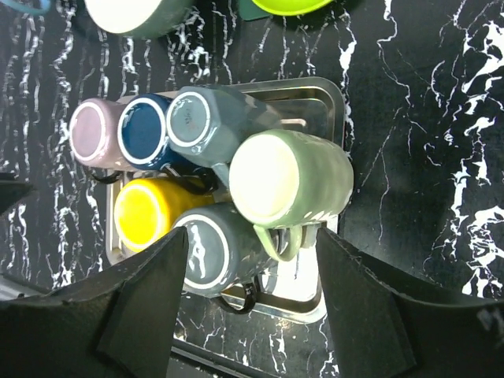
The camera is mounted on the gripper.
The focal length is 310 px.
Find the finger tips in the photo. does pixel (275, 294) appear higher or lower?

In the photo, pixel (275, 294) appears lower than the finger tips.

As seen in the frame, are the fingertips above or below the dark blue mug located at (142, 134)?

In the frame, the fingertips are below the dark blue mug located at (142, 134).

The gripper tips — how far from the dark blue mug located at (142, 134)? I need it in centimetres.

About 22.6 cm straight-line.

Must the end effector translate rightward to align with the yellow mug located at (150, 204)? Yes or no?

no

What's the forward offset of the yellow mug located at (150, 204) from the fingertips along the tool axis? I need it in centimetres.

That'd be 11.7 cm.

